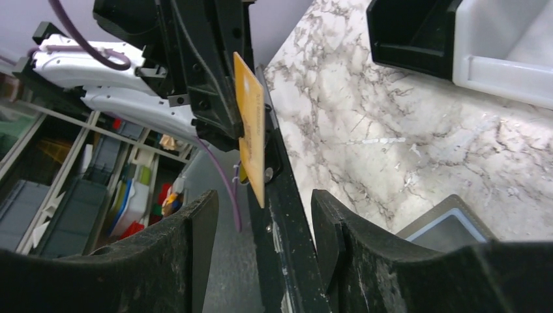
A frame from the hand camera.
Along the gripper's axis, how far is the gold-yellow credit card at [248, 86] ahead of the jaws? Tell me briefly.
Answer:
The gold-yellow credit card at [248, 86]: 4.5 cm.
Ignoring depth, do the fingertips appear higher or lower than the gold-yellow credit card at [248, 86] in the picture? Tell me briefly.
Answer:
In the picture, the fingertips appear lower than the gold-yellow credit card at [248, 86].
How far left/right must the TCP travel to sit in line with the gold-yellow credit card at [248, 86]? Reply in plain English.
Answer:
0.9 cm to the left to line up with the gold-yellow credit card at [248, 86].
